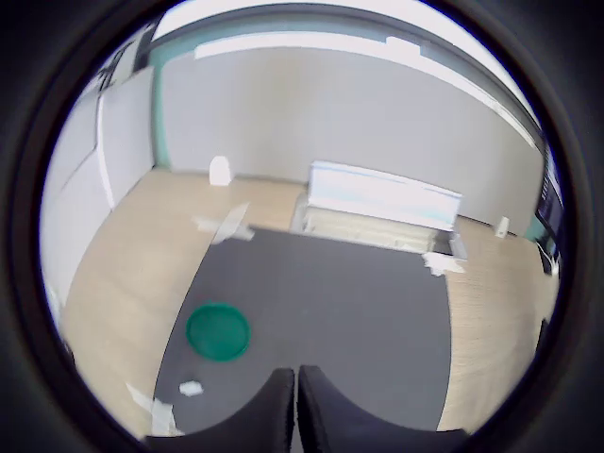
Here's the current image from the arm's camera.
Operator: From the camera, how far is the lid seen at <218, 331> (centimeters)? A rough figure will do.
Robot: 30 centimeters.
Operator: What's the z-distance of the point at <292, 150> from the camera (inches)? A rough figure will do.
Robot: I'd estimate 19 inches.
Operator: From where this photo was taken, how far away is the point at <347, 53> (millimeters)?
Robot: The camera is 320 millimeters from the point at <347, 53>.
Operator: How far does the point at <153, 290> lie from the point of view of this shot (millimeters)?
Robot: Its depth is about 331 millimeters.
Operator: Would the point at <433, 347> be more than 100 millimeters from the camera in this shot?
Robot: Yes
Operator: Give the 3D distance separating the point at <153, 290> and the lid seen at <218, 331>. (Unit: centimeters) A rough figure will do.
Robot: Just about 13 centimeters.
